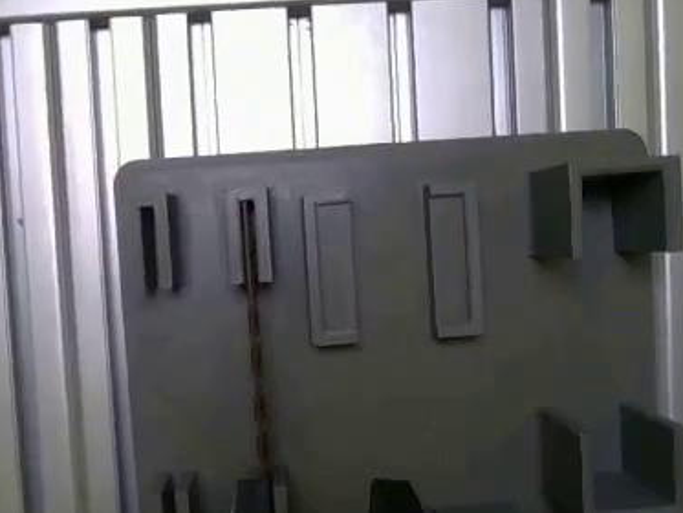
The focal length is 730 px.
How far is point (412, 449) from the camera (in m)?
0.284
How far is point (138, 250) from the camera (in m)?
0.267
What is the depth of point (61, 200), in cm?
28.8
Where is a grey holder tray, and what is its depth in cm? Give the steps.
Position in the image: (456, 288)
Opposite edges: (133, 431), (653, 395)
Apparent span = √((653 − 133)² + (431 − 395)²) = 521 px
Physical span ≈ 20.5 cm
Depth = focal length × physical span ÷ apparent span = 730 × 20.5 ÷ 521 = 28.7 cm
